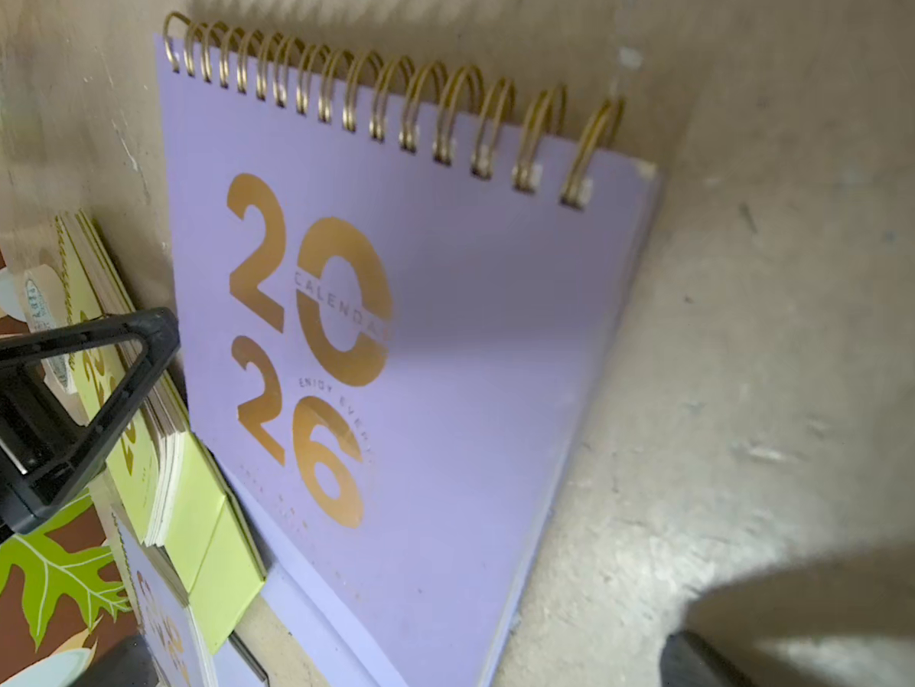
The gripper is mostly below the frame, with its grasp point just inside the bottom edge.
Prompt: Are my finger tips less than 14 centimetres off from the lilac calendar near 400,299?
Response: Yes

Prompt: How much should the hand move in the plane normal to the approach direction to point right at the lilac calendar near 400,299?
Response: Left by 0.2 centimetres; up by 4.9 centimetres

